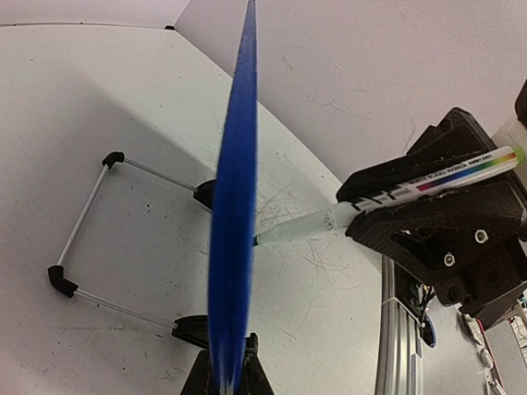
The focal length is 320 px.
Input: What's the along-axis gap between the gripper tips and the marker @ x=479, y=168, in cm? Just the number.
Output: 3.5
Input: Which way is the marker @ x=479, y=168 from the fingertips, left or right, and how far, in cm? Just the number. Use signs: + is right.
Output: 10.2
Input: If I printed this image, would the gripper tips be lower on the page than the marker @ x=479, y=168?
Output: yes
